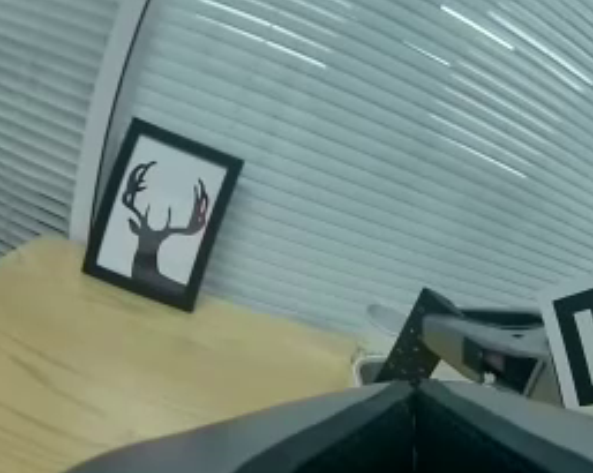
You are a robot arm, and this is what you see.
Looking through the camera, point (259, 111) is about 18.4 in away.
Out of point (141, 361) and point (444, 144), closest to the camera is point (141, 361).
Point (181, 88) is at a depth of 18.3 in.
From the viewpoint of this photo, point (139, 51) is 17.6 in away.
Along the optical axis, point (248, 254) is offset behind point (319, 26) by 4.8 in.
